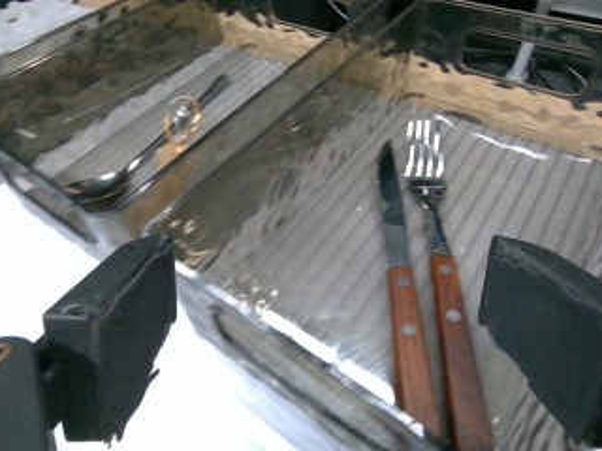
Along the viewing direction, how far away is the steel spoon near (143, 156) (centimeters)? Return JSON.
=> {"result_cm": 30.3}
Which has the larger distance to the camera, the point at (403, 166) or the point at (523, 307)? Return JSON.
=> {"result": "point at (403, 166)"}
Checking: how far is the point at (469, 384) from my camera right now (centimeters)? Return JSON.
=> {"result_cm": 17.6}
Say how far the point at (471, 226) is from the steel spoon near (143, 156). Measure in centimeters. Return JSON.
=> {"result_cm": 23.2}
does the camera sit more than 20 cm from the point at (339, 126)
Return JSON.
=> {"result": true}
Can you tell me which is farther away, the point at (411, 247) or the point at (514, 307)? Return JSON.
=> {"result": "point at (411, 247)"}
